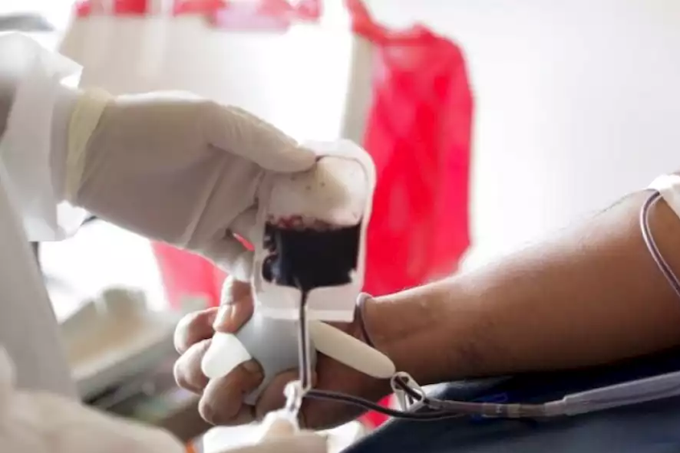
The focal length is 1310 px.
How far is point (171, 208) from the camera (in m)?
0.83
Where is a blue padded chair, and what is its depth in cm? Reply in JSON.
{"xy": [651, 431], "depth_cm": 80.7}
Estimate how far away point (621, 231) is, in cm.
90.6
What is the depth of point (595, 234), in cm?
91.1
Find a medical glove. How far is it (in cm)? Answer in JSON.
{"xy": [178, 170], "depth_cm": 81.1}
